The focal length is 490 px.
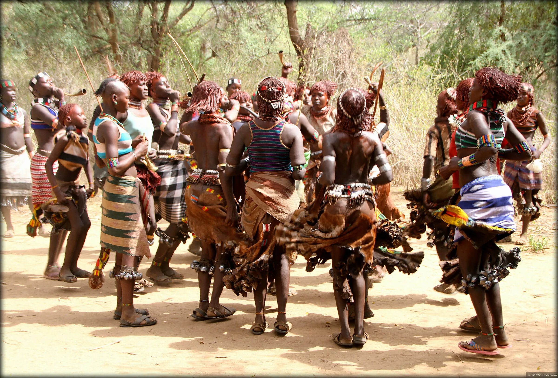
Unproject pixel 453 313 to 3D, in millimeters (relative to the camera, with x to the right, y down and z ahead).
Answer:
(1702, 1217, 4801)

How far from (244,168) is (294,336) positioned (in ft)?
5.08

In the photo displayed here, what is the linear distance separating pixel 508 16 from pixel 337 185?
11.9 m

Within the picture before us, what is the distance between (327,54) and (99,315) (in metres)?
10.5

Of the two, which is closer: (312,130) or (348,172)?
(348,172)

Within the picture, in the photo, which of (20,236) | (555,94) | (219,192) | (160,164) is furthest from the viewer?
(555,94)

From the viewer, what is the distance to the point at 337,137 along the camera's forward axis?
3949 mm

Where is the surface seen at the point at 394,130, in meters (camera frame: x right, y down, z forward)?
(2.61, -1.32, 11.14)

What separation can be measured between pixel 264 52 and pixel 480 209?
13.0m

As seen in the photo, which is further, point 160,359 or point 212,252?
point 212,252

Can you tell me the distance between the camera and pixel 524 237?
23.8ft

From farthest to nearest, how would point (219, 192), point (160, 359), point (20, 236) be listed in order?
point (20, 236) → point (219, 192) → point (160, 359)

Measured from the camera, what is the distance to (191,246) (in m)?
7.17

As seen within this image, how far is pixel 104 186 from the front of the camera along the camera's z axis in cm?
455

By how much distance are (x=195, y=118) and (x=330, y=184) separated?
3.42 m

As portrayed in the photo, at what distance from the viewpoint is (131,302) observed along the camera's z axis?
15.0 ft

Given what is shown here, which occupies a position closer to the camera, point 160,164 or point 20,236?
point 160,164

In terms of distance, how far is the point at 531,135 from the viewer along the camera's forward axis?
701cm

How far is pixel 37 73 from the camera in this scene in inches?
569

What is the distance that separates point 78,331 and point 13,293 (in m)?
1.64

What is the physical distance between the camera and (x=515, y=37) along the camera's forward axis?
501 inches

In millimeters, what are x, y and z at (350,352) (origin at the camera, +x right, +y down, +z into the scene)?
(564, 1284, 3857)

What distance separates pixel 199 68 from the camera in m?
15.3
